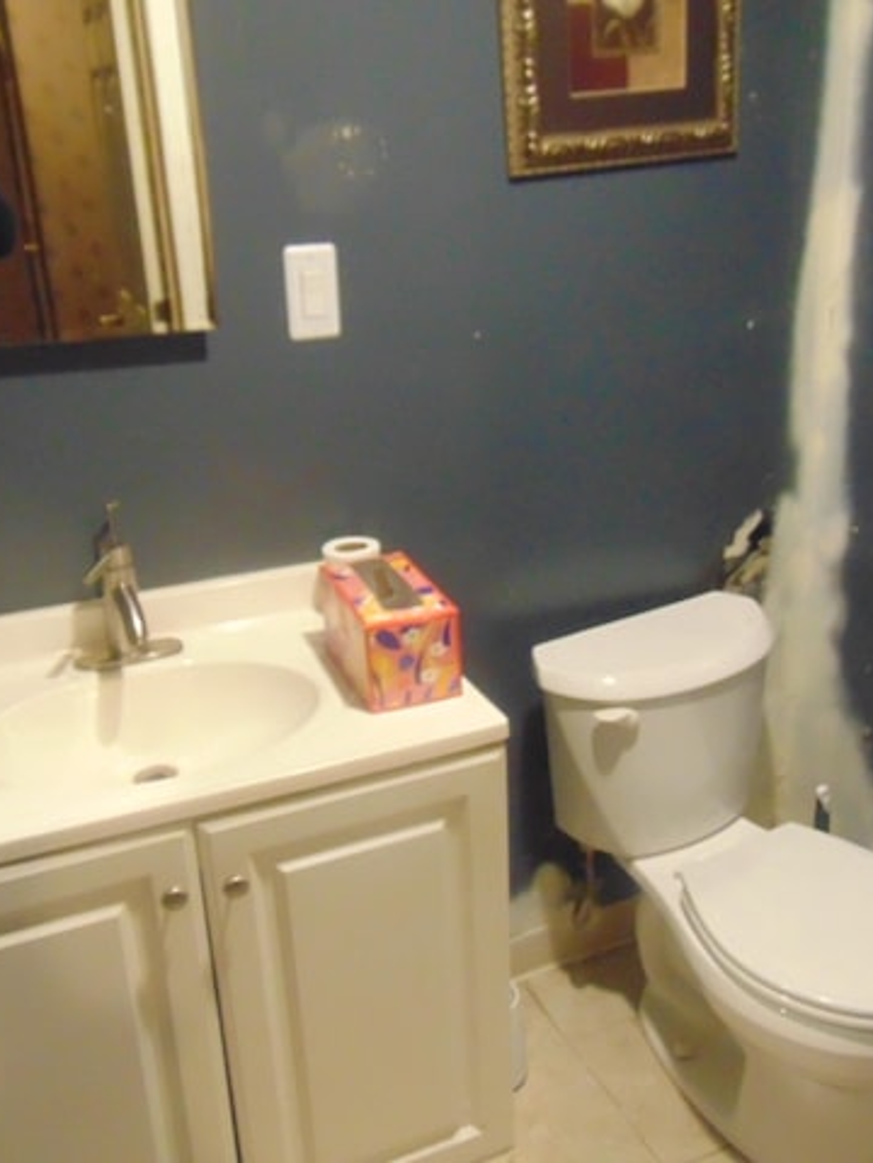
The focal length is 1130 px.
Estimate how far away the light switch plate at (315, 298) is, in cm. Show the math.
Endpoints: (310, 242), (316, 340)
True size ~ 13.4 cm
Size in the image = sqrt((316 - 310)**2 + (340 - 242)**2) = 98 px
Depth = focal length * true size / size in the image = 1130 * 13.4 / 98 = 154.5 cm
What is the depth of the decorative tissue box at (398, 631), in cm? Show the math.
Endpoints: (389, 552), (389, 710)
True size ~ 19.8 cm
Size in the image = 710 - 552 = 158 px
Depth = focal length * true size / size in the image = 1130 * 19.8 / 158 = 141.6 cm
